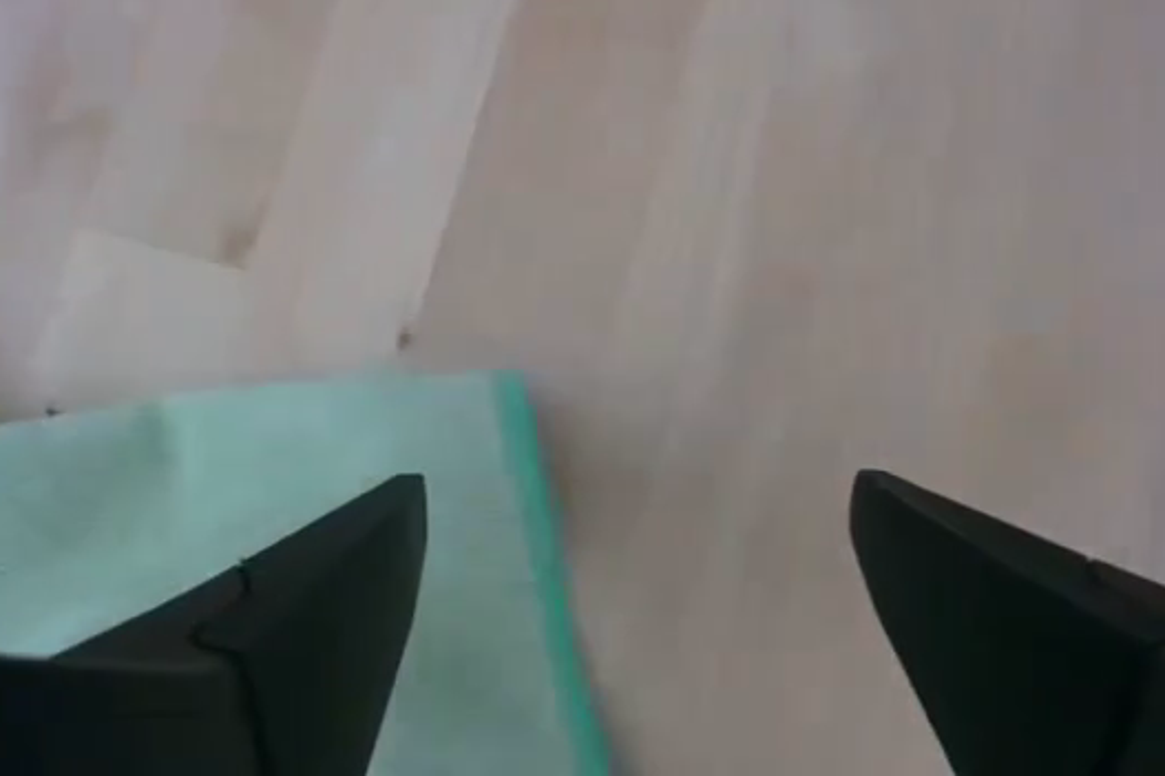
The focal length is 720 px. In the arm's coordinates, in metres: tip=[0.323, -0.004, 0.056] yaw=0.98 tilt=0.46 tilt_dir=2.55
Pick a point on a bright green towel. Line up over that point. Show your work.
Bright green towel: at (54, 520)
Spot straight below the gripper: (620, 492)
Offset right in the image ≈ -0.133 m
Offset up in the image ≈ -0.008 m
Image right, in the arm's axes = (cos(yaw), sin(yaw)) = (cos(0.98), sin(0.98)) = (0.557, 0.830)
Image up, in the arm's axes = (-sin(yaw), cos(yaw)) = (-0.830, 0.557)
Move = offset right * image right + offset up * image up = -0.133 * (0.557, 0.830) + (-0.008) * (-0.830, 0.557) = (-0.067, -0.115) m
Goal = tip + move = (0.323, -0.004) + (-0.067, -0.115) = (0.256, -0.119) m
Distance to move = sqrt((-0.067)^2 + (-0.115)^2) = 0.133 m
Lined up to begin with (within 0.02 m)? 0.133 >= 0.02, so no
